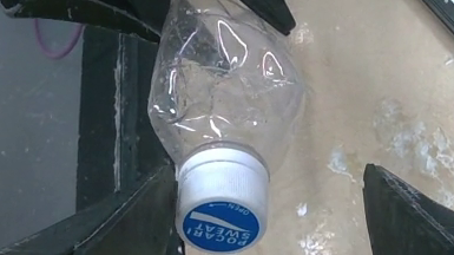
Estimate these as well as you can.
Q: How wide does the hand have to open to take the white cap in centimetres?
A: 2.8 cm
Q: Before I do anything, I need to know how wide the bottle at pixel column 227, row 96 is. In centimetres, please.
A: 5.8 cm
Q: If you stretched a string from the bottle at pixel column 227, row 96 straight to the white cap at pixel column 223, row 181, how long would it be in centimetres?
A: 4.3 cm
